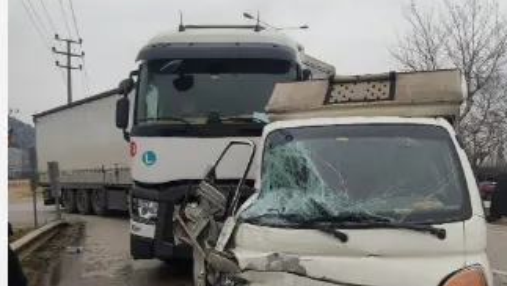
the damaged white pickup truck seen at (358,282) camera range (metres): 3.09
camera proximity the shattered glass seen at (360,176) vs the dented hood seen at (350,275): dented hood
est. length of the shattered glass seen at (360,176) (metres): 1.40
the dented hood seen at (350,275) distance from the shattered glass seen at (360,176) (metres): 0.86
